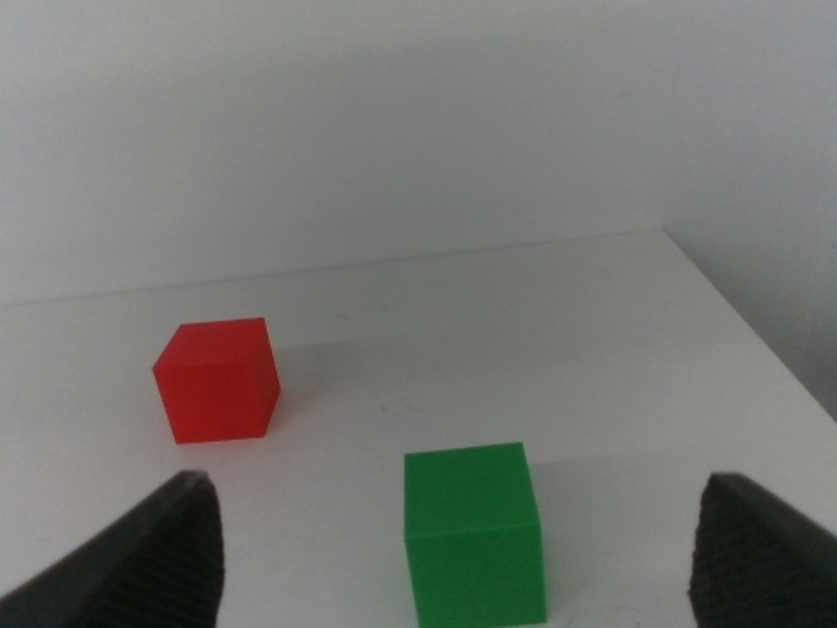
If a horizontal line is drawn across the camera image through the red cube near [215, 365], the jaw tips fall below it.
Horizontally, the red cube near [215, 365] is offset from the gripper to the left.
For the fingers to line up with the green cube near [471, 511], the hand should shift 14 millimeters right.
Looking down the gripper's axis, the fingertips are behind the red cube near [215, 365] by 278 millimeters.
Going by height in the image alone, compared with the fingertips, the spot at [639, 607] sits lower.
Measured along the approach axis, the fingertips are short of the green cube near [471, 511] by 142 millimeters.
